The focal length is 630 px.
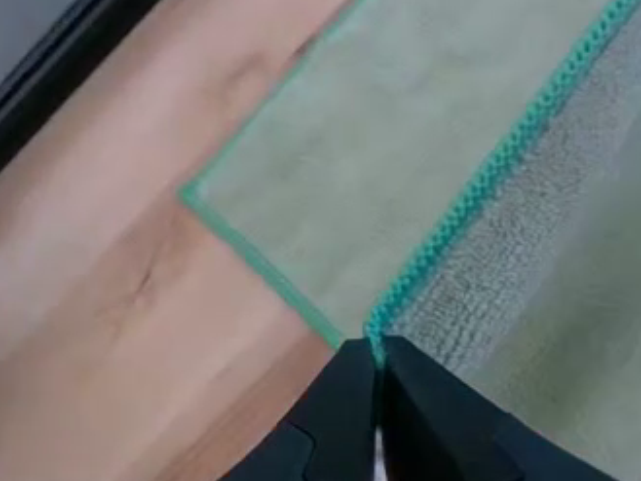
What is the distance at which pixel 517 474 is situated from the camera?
6.0 centimetres

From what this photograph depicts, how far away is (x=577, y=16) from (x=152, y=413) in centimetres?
22.8

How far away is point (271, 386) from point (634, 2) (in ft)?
0.64

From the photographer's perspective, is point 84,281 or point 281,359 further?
point 84,281

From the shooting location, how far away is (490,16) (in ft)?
0.84

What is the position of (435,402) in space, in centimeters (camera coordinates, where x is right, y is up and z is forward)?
(1.4, -2.0, 7.9)

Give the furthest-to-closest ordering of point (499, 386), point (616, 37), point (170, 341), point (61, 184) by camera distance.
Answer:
1. point (61, 184)
2. point (170, 341)
3. point (616, 37)
4. point (499, 386)

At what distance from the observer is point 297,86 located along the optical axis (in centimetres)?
28.2

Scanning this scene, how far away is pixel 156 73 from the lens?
1.045 feet

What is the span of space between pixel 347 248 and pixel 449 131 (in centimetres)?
6.0

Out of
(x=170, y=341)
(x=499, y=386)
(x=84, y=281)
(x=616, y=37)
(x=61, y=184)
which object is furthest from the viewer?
(x=61, y=184)

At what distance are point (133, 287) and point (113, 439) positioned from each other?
0.213 ft

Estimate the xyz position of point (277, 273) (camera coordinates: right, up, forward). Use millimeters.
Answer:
(-17, -13, 253)

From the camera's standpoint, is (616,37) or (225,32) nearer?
(616,37)

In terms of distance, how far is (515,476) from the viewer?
0.198ft

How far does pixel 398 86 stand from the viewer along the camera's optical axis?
0.860 feet

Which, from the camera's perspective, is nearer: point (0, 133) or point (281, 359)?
point (281, 359)

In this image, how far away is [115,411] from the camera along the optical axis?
0.850ft

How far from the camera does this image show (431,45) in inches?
10.34

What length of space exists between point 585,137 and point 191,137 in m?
0.17

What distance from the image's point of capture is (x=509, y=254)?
22.0cm

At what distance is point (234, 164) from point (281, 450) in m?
0.22

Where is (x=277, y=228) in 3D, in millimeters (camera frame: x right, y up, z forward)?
(-18, 5, 260)
